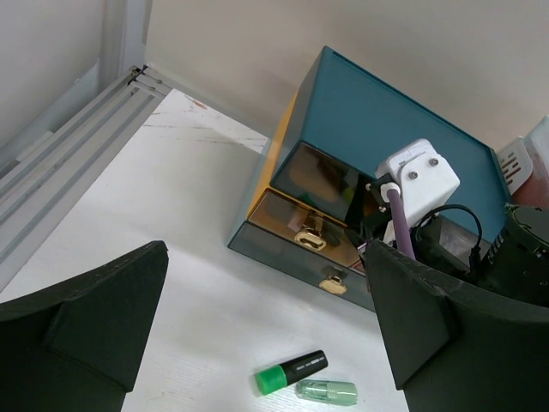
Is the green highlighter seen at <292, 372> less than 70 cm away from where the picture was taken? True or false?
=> True.
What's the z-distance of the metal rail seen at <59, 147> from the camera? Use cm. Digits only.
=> 48.5
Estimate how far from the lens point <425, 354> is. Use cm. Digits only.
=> 9.0
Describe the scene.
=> A small drawer unit with a blue top and dark see-through drawer fronts sits on a white surface against a pale wall. A black and green marker-like item and a clear green cap-like piece lie in front of it. Dark gripper jaws reach in from the bottom, and another mechanical device with a white housing and black cables is at the right.
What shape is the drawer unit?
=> It is a rectangular box shape.
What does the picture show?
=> It shows a robot gripper's view of a white tabletop with a small blue-topped drawer unit, a few small items and some mechanical equipment.
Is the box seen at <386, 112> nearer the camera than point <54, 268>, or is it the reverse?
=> point <54, 268>
